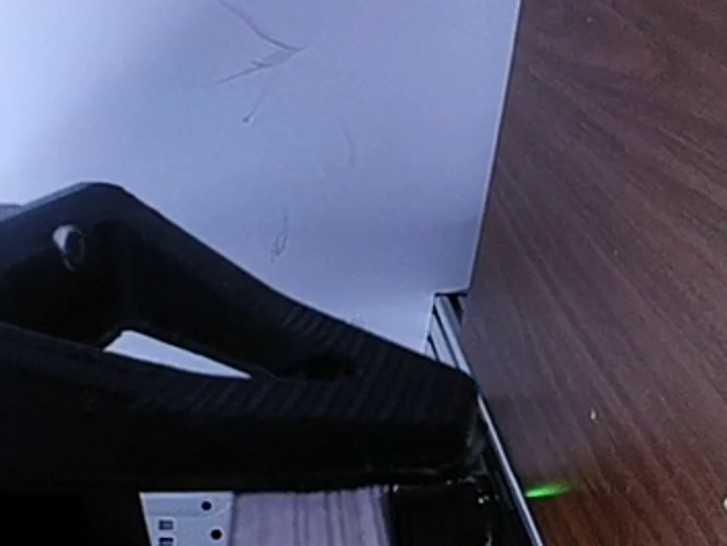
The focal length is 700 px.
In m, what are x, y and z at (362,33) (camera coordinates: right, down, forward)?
(-0.001, -0.168, 0.470)

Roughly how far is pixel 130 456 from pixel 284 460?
1.7cm

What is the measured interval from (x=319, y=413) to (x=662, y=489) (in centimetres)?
24.5

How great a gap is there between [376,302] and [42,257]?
1.675ft

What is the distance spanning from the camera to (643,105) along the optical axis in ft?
0.941

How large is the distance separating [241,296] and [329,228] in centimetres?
45.6

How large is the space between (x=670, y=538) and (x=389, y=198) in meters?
0.351

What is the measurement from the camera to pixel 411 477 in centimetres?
7.6

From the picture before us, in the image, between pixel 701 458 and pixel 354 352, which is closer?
pixel 354 352

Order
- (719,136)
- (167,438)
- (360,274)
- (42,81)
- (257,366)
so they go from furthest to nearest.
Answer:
(360,274), (42,81), (719,136), (257,366), (167,438)

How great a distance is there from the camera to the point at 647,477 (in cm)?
27.8

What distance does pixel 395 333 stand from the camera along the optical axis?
62.5 cm

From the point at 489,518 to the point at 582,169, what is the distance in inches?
9.10

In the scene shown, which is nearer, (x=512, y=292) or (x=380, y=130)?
(x=512, y=292)

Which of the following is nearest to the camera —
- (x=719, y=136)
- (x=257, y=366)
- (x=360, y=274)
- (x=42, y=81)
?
(x=257, y=366)

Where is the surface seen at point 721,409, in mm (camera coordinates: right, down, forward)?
(132, 51, 231)

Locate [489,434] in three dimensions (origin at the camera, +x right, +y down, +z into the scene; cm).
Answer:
(8.8, 11.3, 47.5)

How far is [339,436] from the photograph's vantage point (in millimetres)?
74

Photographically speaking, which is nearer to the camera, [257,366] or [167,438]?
[167,438]

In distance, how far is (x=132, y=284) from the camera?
0.107m

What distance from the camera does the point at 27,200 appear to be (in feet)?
1.689

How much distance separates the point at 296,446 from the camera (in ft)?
0.239

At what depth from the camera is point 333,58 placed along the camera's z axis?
480 millimetres
